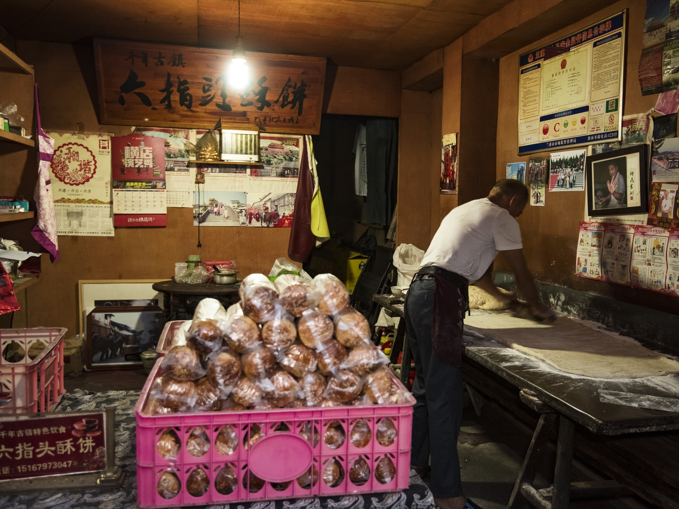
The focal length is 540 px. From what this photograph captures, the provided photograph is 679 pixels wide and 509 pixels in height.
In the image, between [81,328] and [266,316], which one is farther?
[81,328]

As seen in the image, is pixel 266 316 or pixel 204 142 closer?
pixel 266 316

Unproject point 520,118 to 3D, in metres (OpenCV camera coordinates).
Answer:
(1.36, -1.03, 4.05)

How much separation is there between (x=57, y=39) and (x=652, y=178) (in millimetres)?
4713

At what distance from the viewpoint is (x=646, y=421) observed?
177cm

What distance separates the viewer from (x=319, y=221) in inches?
213

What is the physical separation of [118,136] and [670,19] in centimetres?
433

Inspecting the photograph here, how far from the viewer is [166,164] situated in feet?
16.7

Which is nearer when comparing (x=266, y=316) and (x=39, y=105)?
(x=266, y=316)

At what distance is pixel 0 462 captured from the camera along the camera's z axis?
132cm

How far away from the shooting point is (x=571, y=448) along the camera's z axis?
212cm

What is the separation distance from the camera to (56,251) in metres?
4.63

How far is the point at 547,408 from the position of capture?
2118 mm

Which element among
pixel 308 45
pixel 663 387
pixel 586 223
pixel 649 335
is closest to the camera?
pixel 663 387

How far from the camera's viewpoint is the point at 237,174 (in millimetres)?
5277

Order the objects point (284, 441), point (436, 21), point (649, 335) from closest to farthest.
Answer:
point (284, 441) < point (649, 335) < point (436, 21)

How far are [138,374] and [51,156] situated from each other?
201 cm

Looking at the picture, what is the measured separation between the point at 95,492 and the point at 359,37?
3.95m

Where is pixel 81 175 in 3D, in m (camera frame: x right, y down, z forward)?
(-2.35, -0.71, 4.93)

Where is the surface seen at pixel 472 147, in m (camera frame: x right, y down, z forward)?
(1.08, -0.87, 4.39)

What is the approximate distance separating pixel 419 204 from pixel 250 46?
2261mm

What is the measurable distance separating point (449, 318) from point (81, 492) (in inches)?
69.4

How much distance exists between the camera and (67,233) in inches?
196
